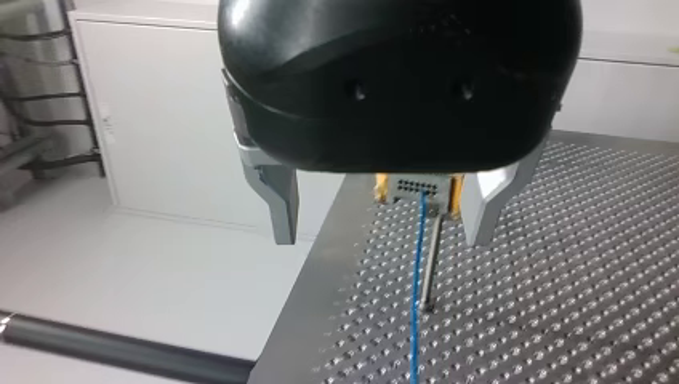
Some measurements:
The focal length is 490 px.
I'm trying to figure out if the spot at (x=281, y=367) or the spot at (x=601, y=106) is closer to the camera. Which?
Answer: the spot at (x=281, y=367)
Measured from the camera, is the spot at (x=69, y=167) farther than the spot at (x=66, y=226)?
Answer: yes
the spot at (x=518, y=314) further from lens than the spot at (x=52, y=24)
Answer: no
Work out how far the spot at (x=69, y=167) is from the spot at (x=601, y=106).
Answer: 1.92 metres
Depth reading at the spot at (x=220, y=181)?
Answer: 1.65 metres
